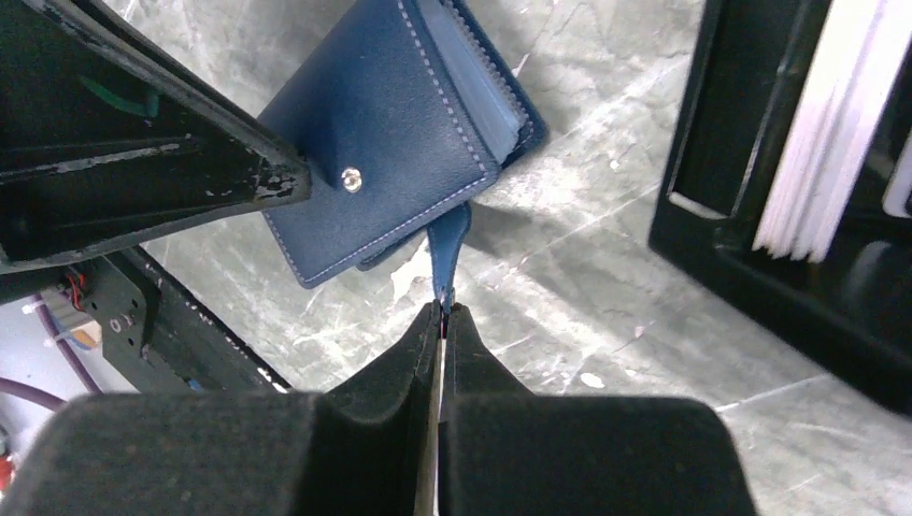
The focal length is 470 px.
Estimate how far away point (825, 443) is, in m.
0.147
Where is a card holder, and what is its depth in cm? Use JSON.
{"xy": [403, 110], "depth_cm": 14.2}
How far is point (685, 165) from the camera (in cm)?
10.7
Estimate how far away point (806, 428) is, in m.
0.148
